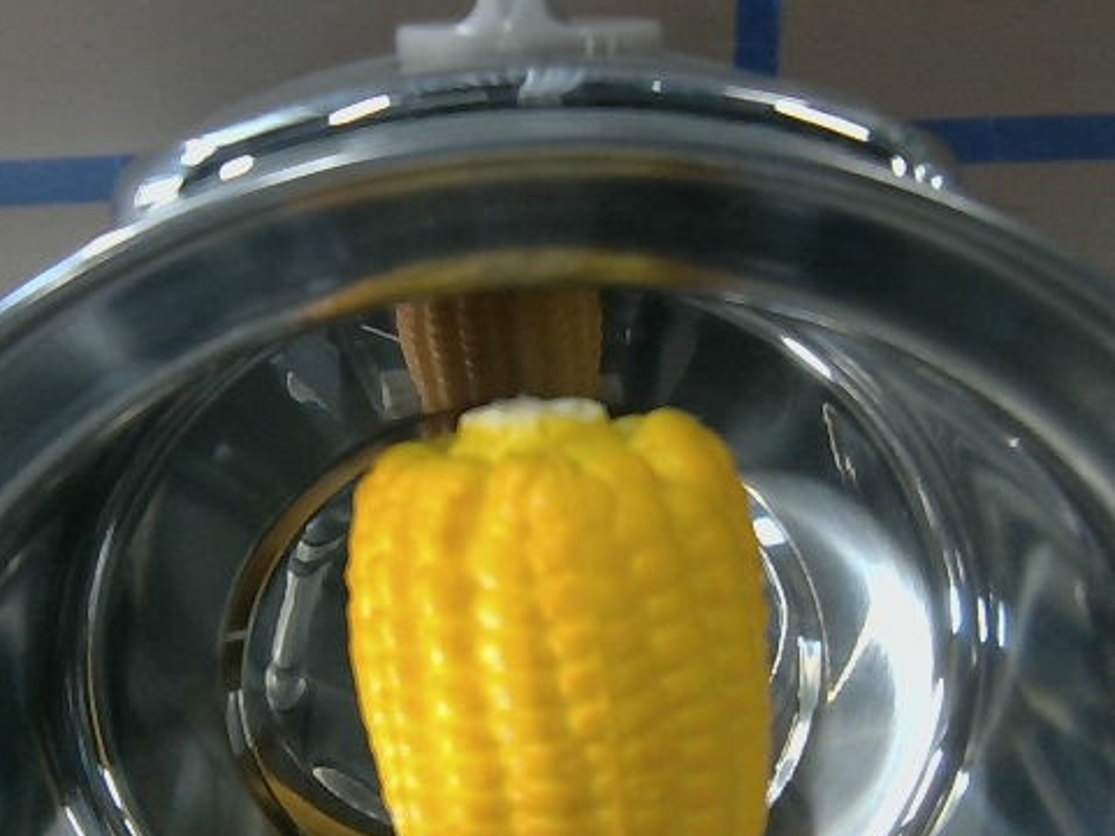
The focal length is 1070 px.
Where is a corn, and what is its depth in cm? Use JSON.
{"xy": [559, 716], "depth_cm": 11.7}
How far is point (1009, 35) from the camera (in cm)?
23.9
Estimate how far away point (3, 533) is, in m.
0.150
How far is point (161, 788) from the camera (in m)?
0.243
